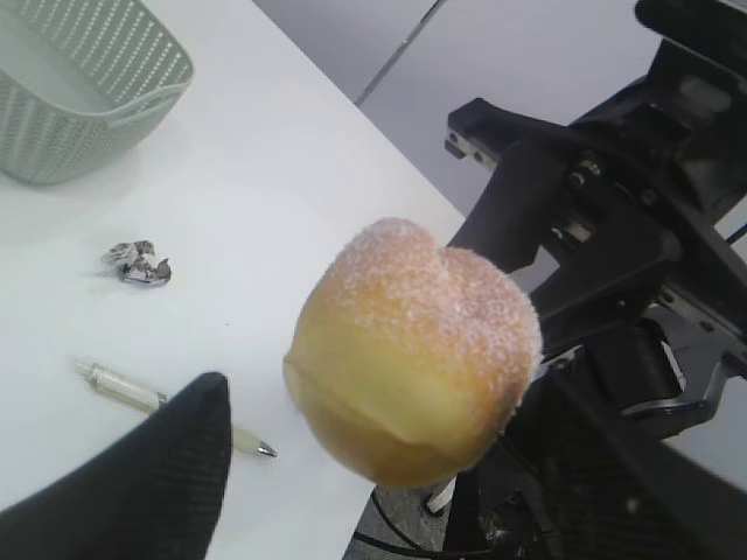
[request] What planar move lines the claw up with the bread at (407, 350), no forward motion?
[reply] right 0.4 centimeters / up 1.8 centimeters
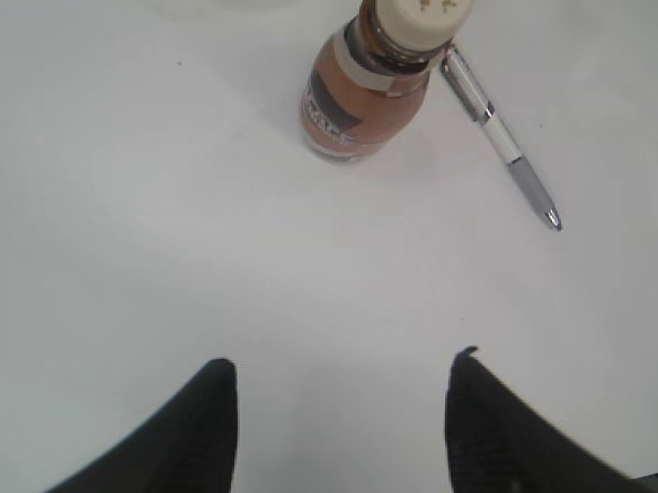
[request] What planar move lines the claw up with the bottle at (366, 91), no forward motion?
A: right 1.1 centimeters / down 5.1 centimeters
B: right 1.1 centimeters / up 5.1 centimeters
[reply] B
